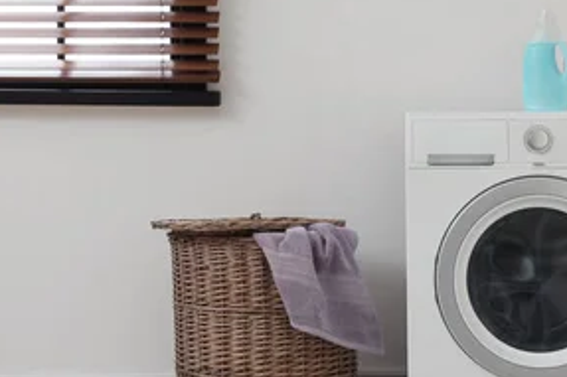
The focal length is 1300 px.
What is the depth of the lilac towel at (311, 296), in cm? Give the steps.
Opposite edges: (325, 222), (359, 352)
Physical span ≈ 29.5 cm
Apparent span = √((359 − 325)² + (352 − 222)²) = 134 px
Distance = focal length × physical span / apparent span = 1300 × 29.5 / 134 = 286.2 cm
